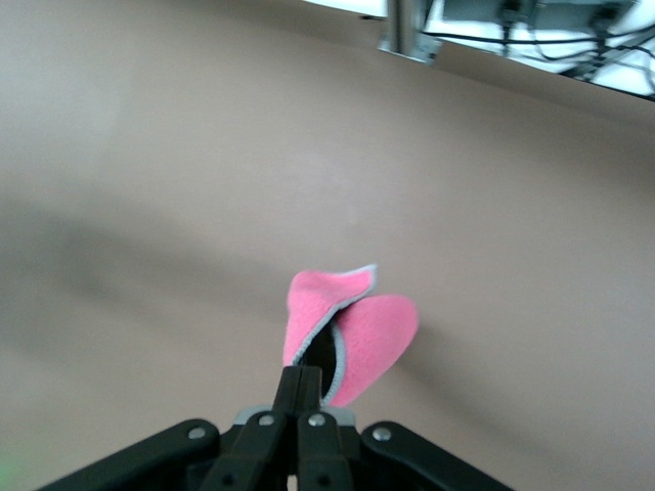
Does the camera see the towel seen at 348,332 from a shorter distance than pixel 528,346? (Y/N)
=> Y
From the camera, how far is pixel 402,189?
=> About 58.1 centimeters
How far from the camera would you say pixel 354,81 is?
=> About 60.3 centimeters
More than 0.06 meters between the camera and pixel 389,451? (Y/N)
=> Y
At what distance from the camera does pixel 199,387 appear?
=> About 61.8 centimeters
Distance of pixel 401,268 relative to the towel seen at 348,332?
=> About 35.9 centimeters
